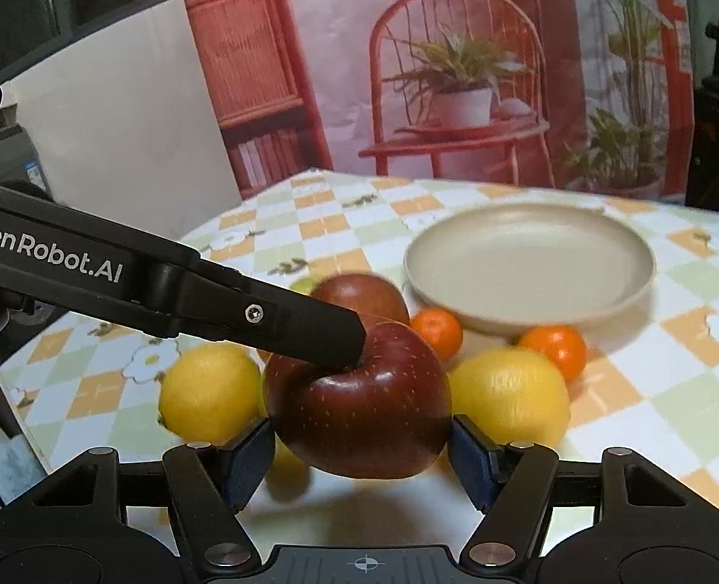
Seen from the camera, the spot at pixel (x=157, y=341) lies at a depth of 374 millimeters.
The scene depth at the spot at pixel (x=213, y=438) is 234 millimeters.
Checking the spot at pixel (x=707, y=290) against the spot at pixel (x=543, y=66), the farther from the camera turns out to be the spot at pixel (x=543, y=66).
